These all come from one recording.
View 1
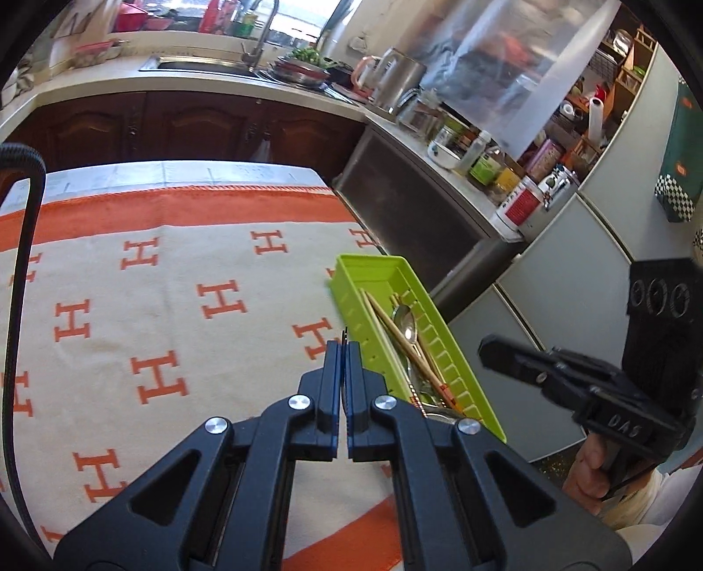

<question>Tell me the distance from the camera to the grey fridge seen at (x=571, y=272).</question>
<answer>Approx. 46.7 centimeters.</answer>
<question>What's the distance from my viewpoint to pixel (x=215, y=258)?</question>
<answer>Approx. 29.6 centimeters.</answer>
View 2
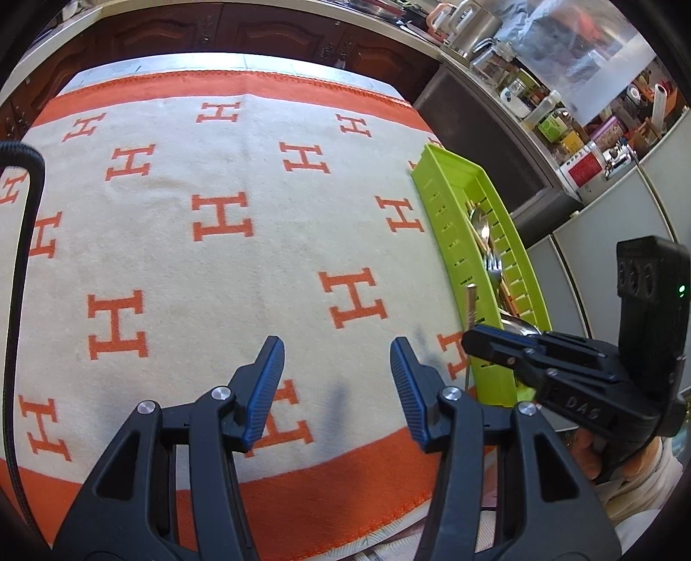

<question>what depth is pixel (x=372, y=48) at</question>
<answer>Approx. 61.9 centimeters.</answer>
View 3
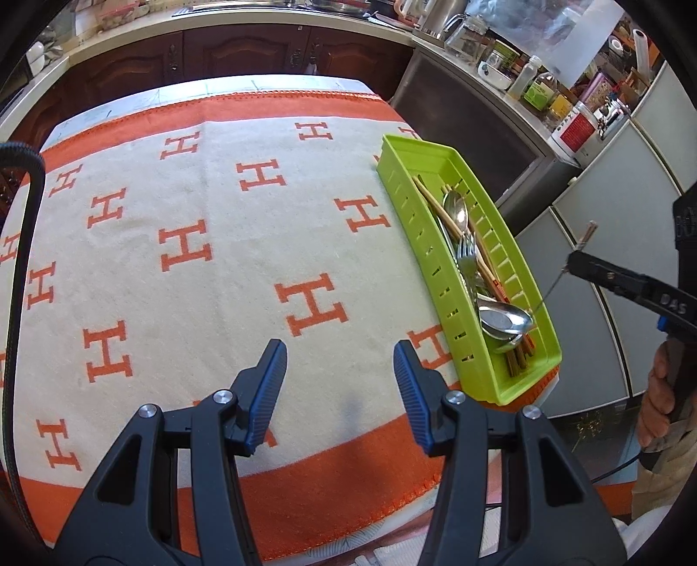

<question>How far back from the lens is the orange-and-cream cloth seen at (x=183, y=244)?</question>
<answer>Approx. 19.7 centimeters.</answer>
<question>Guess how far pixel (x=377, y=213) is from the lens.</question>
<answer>Approx. 27.3 centimeters.</answer>
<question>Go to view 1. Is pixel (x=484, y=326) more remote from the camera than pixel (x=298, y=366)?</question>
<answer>Yes.</answer>
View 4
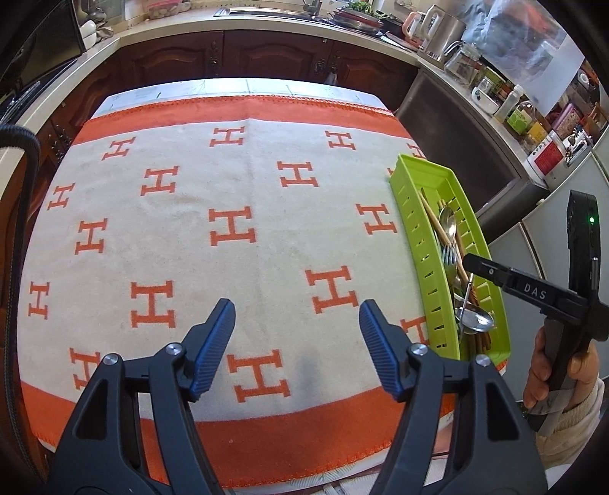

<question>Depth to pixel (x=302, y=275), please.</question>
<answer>Approx. 22.3 centimeters.</answer>
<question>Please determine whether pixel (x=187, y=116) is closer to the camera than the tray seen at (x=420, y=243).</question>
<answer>No.</answer>
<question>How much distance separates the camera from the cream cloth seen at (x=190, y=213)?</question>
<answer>Approx. 23.0 centimeters.</answer>
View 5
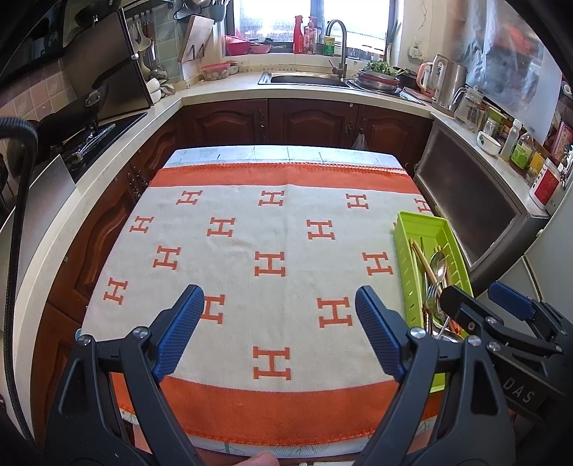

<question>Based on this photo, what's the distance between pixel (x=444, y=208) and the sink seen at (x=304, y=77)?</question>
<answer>Approx. 93.4 centimeters.</answer>
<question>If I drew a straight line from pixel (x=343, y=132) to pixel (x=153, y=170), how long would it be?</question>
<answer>Approx. 74.7 centimeters.</answer>
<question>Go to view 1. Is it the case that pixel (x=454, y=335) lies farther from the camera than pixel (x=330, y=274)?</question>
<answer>Yes.</answer>
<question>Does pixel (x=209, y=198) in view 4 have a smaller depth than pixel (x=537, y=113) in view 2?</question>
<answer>Yes.</answer>
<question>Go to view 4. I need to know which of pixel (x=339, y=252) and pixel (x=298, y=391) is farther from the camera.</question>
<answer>Pixel (x=339, y=252).</answer>
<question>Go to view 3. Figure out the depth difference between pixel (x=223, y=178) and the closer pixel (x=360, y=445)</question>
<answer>Approx. 8.0 centimeters.</answer>
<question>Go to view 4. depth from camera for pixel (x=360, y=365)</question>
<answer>Approx. 19.0 centimeters.</answer>
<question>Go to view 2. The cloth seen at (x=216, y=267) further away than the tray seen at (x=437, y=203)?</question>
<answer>No.</answer>
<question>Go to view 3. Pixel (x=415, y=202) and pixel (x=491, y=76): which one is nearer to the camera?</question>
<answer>Pixel (x=415, y=202).</answer>
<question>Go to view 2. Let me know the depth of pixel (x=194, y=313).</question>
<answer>Approx. 14.9 centimeters.</answer>
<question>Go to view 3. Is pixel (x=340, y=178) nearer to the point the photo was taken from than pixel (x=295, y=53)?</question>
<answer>Yes.</answer>
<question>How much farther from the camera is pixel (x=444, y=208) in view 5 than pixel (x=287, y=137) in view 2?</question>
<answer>46.9 centimeters.</answer>
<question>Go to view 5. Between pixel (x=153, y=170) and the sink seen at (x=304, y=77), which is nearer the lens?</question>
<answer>Pixel (x=153, y=170).</answer>
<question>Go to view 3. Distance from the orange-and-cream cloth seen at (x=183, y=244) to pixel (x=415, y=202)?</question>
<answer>Approx. 21.3 centimeters.</answer>
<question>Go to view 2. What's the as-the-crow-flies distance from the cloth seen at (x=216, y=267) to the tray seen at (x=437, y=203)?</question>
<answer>Approx. 22.7 centimeters.</answer>
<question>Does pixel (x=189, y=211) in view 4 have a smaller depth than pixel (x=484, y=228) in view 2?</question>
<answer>Yes.</answer>
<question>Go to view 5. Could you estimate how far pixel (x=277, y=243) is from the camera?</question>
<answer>Approx. 35.5 centimeters.</answer>
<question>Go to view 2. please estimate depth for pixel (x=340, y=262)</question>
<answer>Approx. 20.9 centimeters.</answer>
